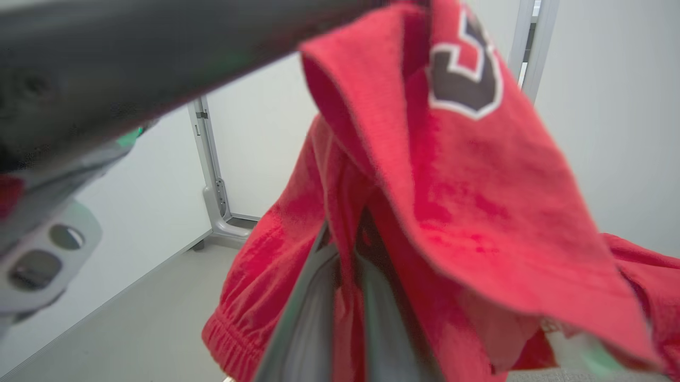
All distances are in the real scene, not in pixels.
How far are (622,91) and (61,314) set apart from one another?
1426mm

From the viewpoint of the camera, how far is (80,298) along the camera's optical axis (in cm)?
59.7

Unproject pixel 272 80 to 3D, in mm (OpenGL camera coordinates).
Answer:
(-219, 361, -848)

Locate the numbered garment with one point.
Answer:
(467, 212)

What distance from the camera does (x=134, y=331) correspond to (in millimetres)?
691

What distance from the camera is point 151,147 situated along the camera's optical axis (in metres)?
0.731

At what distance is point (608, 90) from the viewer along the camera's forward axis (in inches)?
23.62

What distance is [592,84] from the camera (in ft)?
1.989

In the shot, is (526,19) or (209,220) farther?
(209,220)

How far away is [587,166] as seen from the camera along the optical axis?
0.672 m

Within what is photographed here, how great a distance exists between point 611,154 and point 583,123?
0.113 meters

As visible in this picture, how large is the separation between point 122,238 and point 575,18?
125.9 centimetres

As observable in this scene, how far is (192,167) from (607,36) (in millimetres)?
1201

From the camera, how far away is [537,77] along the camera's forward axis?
0.640 meters

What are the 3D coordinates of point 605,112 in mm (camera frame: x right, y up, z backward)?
(668, 197, -617)

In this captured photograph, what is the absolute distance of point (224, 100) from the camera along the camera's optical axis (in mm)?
924

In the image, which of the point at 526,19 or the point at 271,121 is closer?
the point at 526,19

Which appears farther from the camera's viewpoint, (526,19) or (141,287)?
(141,287)
